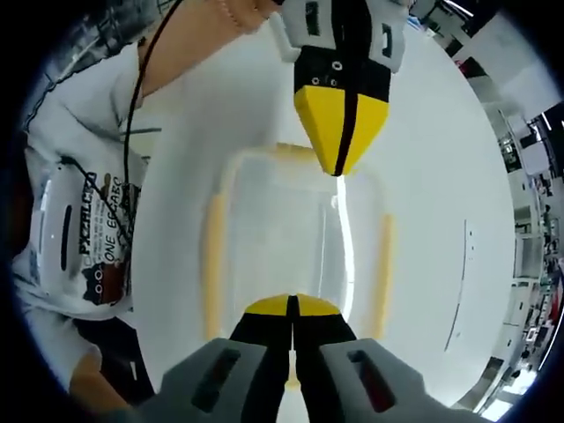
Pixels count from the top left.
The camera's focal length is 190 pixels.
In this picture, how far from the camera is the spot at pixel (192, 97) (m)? 0.207 metres
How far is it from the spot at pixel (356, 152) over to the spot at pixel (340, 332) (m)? 0.087 metres
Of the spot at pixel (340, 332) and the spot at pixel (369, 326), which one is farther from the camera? The spot at pixel (369, 326)
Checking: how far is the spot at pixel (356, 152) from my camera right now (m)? 0.091 metres
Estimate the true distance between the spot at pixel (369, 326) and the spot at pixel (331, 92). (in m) 0.251 metres
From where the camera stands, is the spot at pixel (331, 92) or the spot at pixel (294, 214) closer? The spot at pixel (331, 92)
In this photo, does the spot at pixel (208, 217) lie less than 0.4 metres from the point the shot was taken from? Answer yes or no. Yes
